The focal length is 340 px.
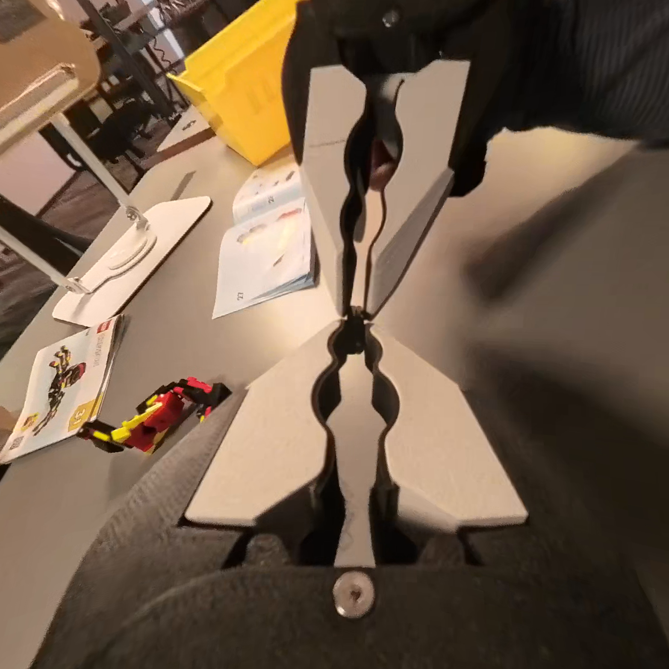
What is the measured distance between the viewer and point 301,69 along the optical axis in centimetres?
15.6

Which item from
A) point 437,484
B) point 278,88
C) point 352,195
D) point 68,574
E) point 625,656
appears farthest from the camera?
point 278,88

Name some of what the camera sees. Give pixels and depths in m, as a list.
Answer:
- yellow plastic bin (250, 83): 0.438 m
- open pale-blue instruction booklet (268, 256): 0.328 m
- printed cover (66, 387): 0.350 m
- grey worktop (570, 260): 0.193 m
- dark ribbed sleeve (658, 52): 0.188 m

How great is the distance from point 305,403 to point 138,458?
0.724ft

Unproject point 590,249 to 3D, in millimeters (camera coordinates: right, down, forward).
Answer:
(149, -48, 192)

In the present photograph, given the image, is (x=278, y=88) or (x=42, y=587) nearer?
(x=42, y=587)

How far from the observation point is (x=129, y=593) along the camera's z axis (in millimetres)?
53

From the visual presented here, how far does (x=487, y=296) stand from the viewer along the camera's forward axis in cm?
20.4

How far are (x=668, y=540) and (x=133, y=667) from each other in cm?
16.0

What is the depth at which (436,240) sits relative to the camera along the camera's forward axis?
0.834ft

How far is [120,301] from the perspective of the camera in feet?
1.378

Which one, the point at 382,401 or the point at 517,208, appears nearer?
the point at 382,401

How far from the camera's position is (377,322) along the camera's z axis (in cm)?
23.1

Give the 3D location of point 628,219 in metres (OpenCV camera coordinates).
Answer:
(0.173, -0.066, 0.193)

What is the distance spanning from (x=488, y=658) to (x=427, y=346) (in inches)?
6.67

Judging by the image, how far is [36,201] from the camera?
173.28 inches

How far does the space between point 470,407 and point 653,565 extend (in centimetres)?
9.7

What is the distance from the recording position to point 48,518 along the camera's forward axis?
0.256 metres
